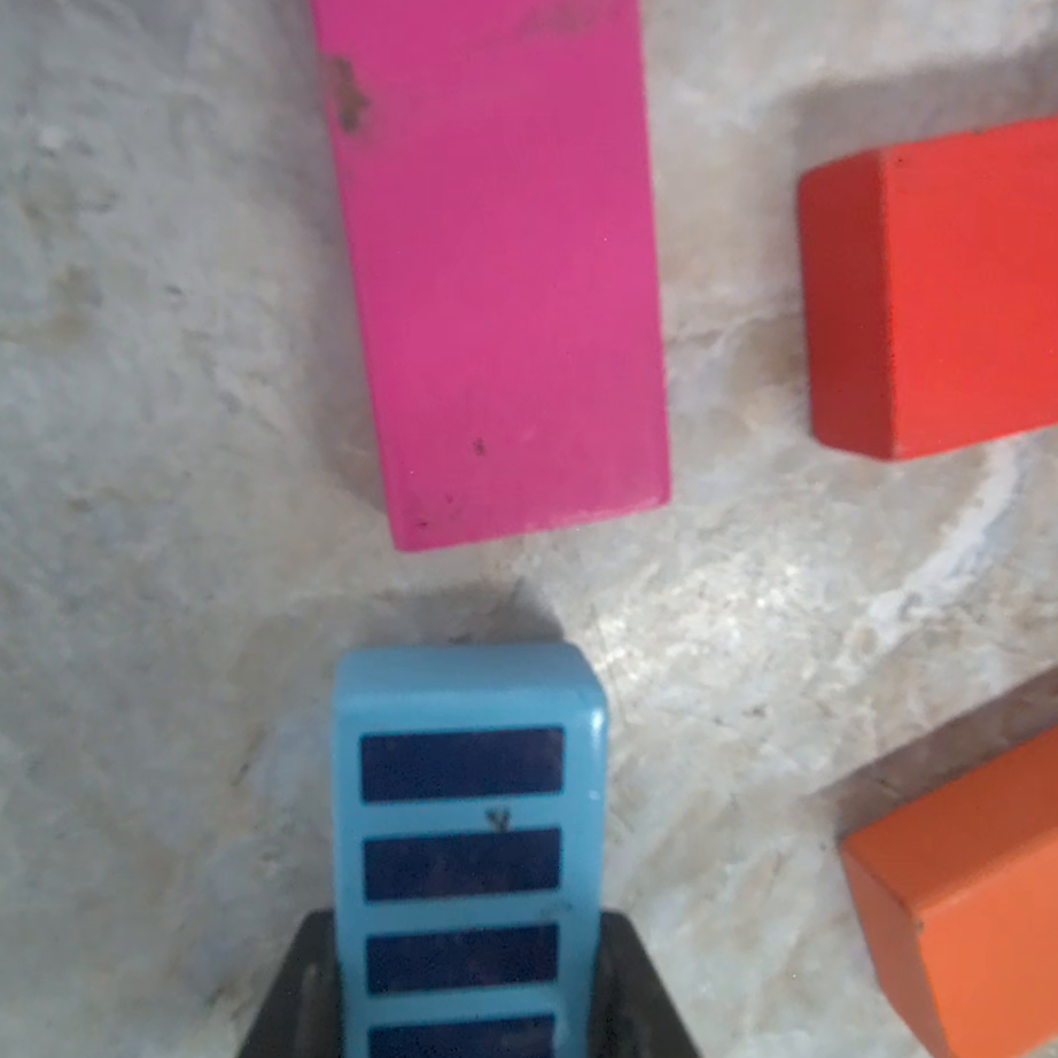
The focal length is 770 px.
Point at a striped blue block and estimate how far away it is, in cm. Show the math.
Position in the image: (473, 731)
Opposite edges: (336, 912), (600, 909)
Size in the image = sqrt((600 - 336)**2 + (912 - 909)**2) = 264 px
True size ~ 2.8 cm
Distance = focal length * true size / size in the image = 770 * 2.8 / 264 = 8.2 cm
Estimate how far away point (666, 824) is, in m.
0.103
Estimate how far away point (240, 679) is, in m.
0.090
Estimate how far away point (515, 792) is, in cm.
8.1
